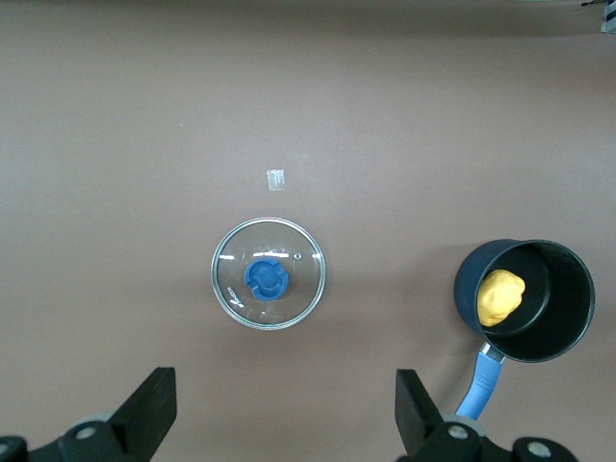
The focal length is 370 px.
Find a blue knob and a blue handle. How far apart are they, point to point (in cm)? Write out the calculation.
Blue knob: pixel (266, 276), depth ≈ 52.2 cm
Blue handle: pixel (488, 368), depth ≈ 50.6 cm
Difference in the image plane ≈ 32.9 cm
Depth difference = 52.2 − 50.6 = 1.6 cm
Total distance = √(difference in the image plane² + depth difference²) = √(32.9² + 1.6²) = 32.9 cm
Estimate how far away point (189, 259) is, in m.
0.56
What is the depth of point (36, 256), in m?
0.56
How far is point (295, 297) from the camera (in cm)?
57.3
